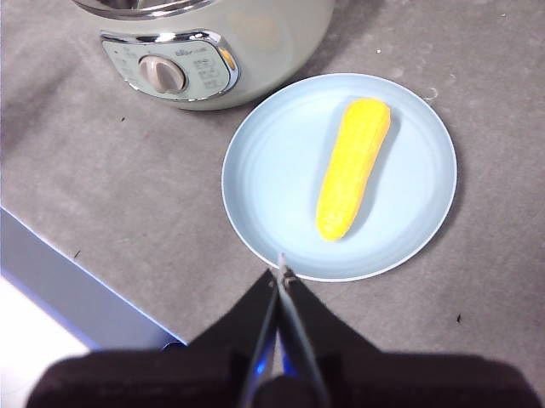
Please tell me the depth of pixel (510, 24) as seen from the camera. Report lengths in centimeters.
37.7

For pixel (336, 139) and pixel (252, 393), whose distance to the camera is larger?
pixel (336, 139)

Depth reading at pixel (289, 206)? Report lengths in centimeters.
34.6

